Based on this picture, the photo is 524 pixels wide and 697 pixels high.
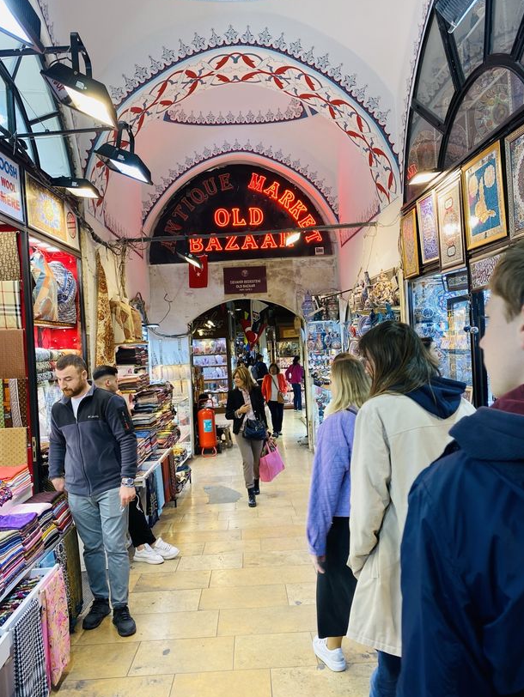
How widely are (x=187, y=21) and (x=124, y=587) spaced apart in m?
4.79

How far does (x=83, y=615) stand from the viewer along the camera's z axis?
3.30 meters

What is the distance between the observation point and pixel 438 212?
3728mm

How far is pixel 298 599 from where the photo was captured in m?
3.35

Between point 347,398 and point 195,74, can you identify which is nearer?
point 347,398

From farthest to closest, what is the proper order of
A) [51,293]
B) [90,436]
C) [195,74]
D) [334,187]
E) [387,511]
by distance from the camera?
[334,187], [195,74], [51,293], [90,436], [387,511]

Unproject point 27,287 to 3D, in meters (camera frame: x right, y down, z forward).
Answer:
(-1.65, -0.43, 3.28)

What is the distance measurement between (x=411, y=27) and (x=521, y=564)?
15.5ft

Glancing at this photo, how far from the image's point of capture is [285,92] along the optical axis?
17.5 ft

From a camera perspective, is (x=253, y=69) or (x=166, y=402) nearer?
(x=253, y=69)

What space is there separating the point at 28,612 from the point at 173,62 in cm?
471

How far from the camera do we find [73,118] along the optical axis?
4.29m

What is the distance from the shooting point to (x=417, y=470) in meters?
1.57

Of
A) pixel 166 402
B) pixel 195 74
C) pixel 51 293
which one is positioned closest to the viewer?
pixel 51 293

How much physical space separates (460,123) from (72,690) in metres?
4.36

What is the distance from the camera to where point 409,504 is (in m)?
0.76

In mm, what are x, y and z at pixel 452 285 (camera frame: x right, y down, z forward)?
(1503, -499, 3705)

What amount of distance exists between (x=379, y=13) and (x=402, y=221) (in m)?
1.80

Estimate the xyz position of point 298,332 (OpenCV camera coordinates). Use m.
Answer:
(1.26, -0.55, 16.18)

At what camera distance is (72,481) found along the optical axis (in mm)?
3153

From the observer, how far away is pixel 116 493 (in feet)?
10.3

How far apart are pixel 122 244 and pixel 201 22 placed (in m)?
2.61

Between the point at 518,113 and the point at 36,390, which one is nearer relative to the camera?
the point at 518,113
